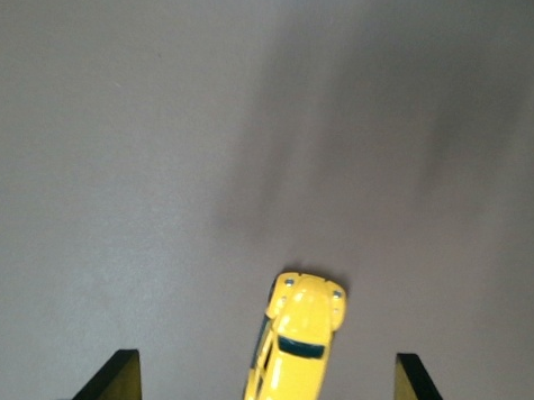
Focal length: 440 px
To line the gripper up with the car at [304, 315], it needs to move 1.4 cm right.
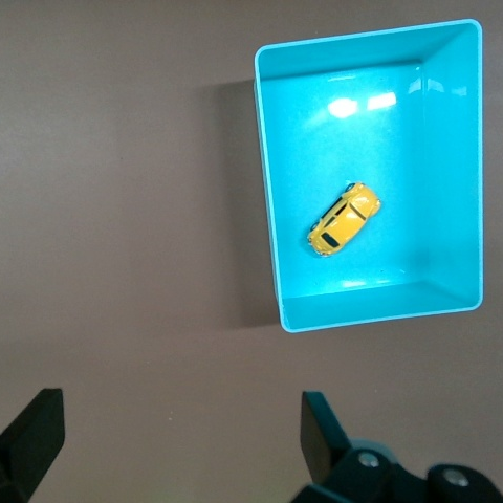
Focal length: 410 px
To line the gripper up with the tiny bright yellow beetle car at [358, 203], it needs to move 20.3 cm right.
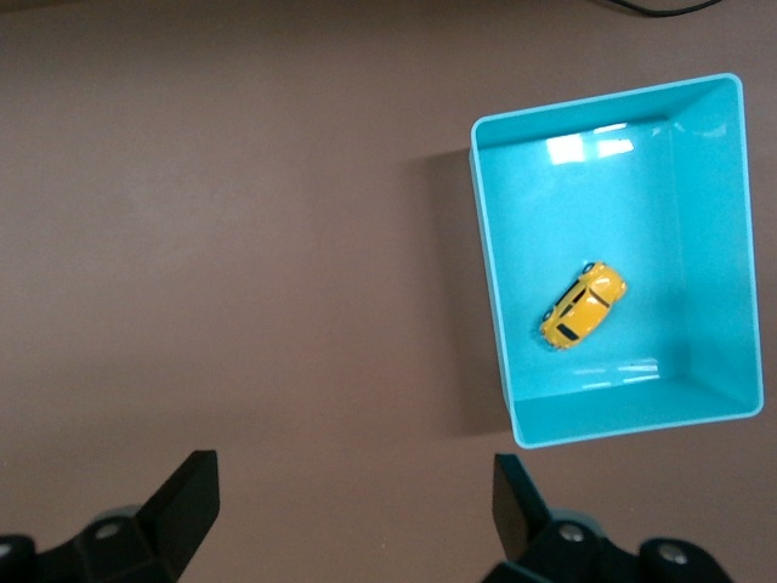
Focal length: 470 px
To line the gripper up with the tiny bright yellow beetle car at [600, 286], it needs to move 24.1 cm right.
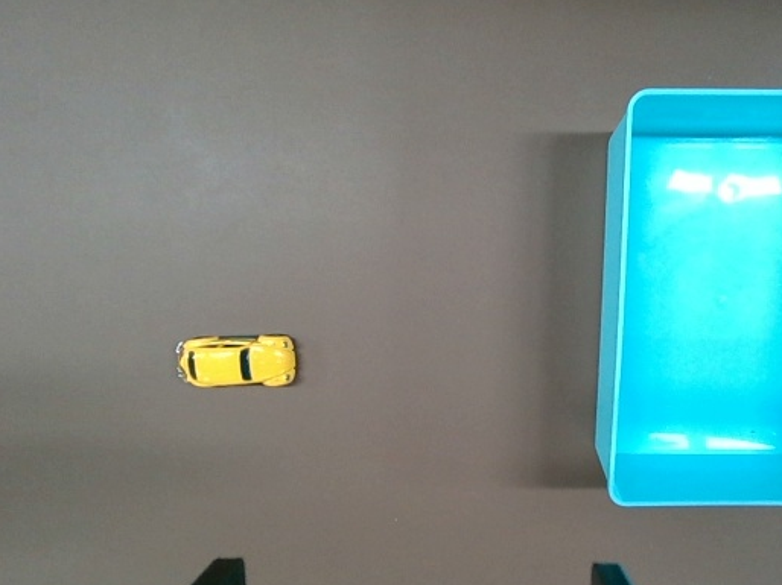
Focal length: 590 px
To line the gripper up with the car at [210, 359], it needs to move 21.4 cm left.
